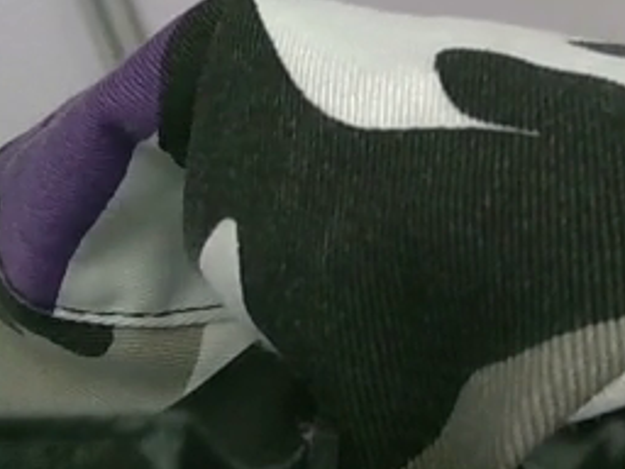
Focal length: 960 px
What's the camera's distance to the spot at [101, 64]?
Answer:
75.4 centimeters
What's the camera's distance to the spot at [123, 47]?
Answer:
74.7 centimeters
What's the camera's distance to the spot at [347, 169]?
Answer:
8.1 centimeters
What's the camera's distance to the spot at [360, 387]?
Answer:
7.8 centimeters
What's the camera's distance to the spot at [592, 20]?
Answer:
68.2 centimeters
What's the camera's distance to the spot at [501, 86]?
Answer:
8.4 centimeters
